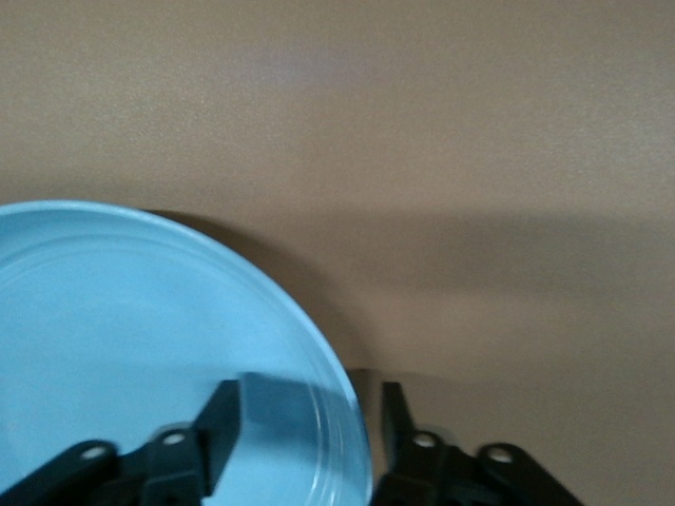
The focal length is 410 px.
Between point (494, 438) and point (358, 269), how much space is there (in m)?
0.089

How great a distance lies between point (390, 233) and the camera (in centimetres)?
15.0

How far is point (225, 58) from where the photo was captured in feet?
0.464

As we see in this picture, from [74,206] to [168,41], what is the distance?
65mm

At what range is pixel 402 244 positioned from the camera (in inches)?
5.95

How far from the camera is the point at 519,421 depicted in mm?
162

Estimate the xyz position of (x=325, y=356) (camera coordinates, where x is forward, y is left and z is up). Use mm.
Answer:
(138, 5, -35)

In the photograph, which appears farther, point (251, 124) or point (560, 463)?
point (560, 463)

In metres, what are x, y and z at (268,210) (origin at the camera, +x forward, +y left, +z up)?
(0.150, 0.026, 0.016)

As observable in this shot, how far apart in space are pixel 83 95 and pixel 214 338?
3.94 inches

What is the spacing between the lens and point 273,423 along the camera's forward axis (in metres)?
0.160

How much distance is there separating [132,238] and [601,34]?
0.575 ft

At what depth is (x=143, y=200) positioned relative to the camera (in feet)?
0.497

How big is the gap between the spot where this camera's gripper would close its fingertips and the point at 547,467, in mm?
100

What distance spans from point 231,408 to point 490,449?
87mm

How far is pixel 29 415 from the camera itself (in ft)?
0.533

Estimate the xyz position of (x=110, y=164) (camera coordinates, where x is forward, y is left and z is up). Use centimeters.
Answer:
(15.0, 8.5, 3.3)

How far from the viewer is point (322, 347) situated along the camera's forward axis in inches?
5.30

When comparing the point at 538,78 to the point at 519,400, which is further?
the point at 519,400

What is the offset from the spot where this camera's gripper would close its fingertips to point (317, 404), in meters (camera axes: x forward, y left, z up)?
(-0.008, -0.002, 0.003)

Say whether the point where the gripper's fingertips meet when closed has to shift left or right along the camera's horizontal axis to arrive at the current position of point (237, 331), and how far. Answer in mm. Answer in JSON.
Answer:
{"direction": "left", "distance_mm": 27}

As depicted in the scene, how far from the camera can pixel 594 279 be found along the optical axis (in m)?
0.151

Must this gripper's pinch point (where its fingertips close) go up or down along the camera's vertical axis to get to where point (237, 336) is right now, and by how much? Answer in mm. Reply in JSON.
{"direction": "up", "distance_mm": 29}

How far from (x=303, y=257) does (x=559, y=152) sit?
9.9cm
